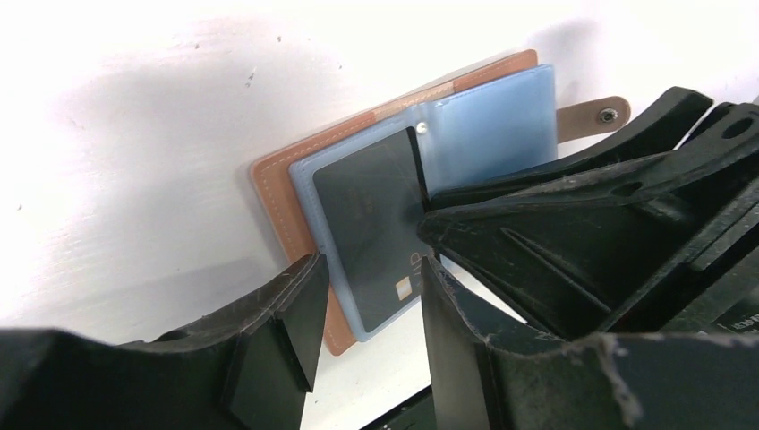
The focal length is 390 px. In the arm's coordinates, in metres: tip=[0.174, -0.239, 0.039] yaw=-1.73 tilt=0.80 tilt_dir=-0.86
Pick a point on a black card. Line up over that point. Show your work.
Black card: at (367, 184)
Where the gripper would land: (345, 244)
Error right in the picture ≈ 0.011 m
Error up in the picture ≈ 0.025 m
Picture right, in the arm's axes = (cos(yaw), sin(yaw)) = (cos(-1.73), sin(-1.73)) = (-0.159, -0.987)
Picture up, in the arm's axes = (-sin(yaw), cos(yaw)) = (0.987, -0.159)
Move = error right × picture right + error up × picture up = 0.011 × (-0.159, -0.987) + 0.025 × (0.987, -0.159) = (0.023, -0.015) m
New position = tip + move = (0.174, -0.239) + (0.023, -0.015) = (0.197, -0.254) m
Length of the move = √(0.023² + (-0.015)²) = 0.027 m
Lined up to begin with (within 0.02 m)? 0.027 ≥ 0.02, so no
